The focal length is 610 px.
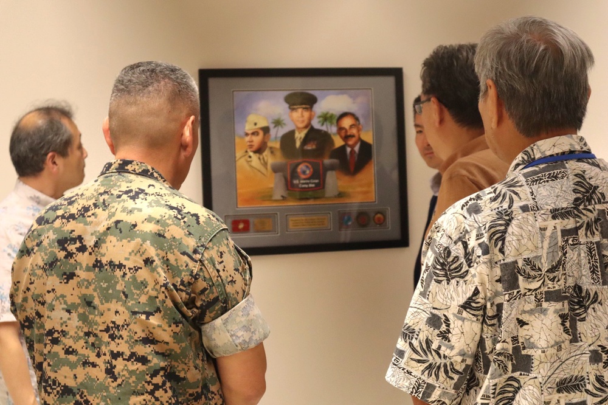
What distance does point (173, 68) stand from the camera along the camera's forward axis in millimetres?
1536

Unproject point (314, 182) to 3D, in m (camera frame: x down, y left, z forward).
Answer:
(-0.10, -0.05, 3.00)

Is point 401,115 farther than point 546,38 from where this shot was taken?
Yes

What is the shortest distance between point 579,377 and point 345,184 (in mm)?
1956

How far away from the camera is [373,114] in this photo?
120 inches

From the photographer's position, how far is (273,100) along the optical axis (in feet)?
9.68

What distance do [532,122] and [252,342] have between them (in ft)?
2.51

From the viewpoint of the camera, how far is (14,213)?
7.17 feet

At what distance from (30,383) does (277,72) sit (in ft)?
5.68

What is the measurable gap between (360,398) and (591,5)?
7.69ft

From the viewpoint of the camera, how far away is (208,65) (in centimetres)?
291

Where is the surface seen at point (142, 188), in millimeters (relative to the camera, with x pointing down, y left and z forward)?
(-31, 369, 1390)

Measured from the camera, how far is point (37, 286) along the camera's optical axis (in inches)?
55.1

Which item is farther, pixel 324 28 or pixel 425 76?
pixel 324 28

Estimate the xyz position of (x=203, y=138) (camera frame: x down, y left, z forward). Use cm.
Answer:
(-30, 48, 289)

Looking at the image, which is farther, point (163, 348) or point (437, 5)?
point (437, 5)

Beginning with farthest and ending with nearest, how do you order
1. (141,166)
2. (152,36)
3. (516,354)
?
1. (152,36)
2. (141,166)
3. (516,354)

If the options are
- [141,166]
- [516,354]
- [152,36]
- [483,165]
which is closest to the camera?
[516,354]

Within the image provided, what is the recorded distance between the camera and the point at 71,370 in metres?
1.37

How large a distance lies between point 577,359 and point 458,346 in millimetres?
220

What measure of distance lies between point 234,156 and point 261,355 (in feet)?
5.26

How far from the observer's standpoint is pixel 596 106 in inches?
125

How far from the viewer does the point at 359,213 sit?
120 inches
